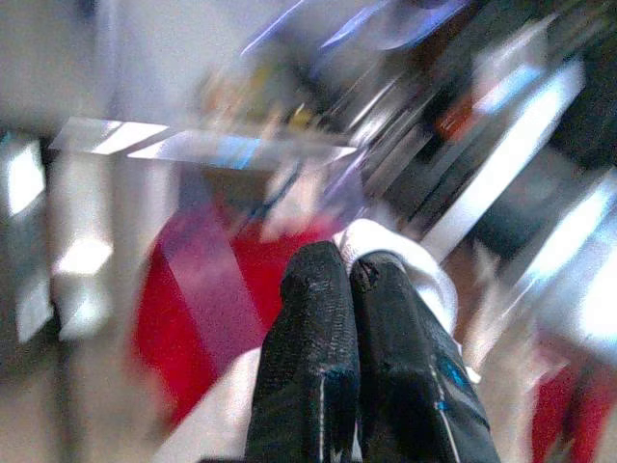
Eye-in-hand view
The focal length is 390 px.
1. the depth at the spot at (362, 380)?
62 mm
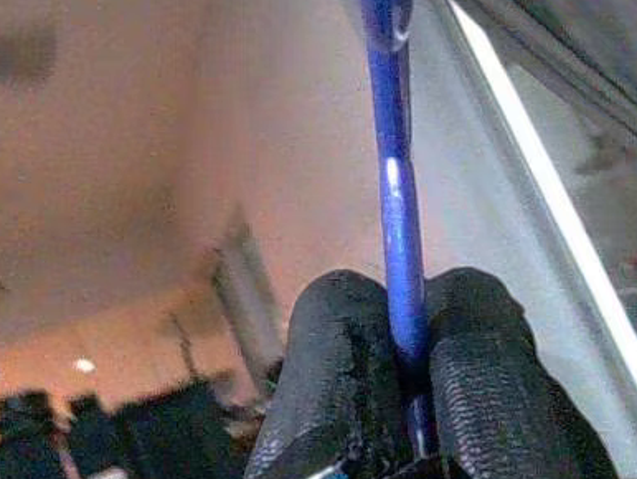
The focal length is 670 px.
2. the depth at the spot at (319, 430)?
63 mm
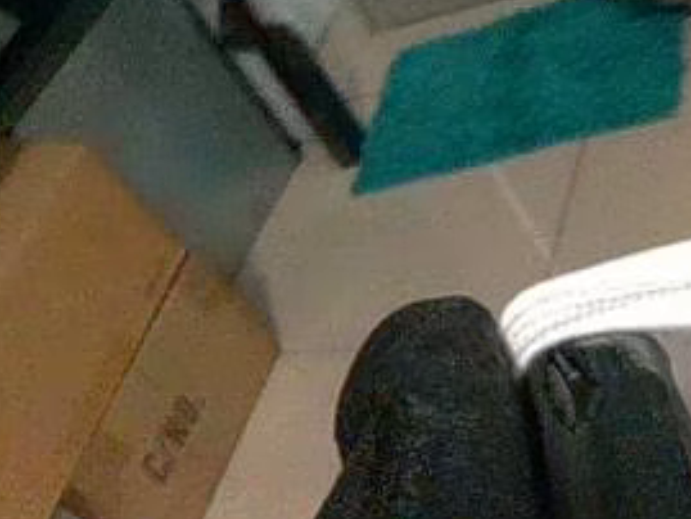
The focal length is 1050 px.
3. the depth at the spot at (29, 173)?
1158 mm
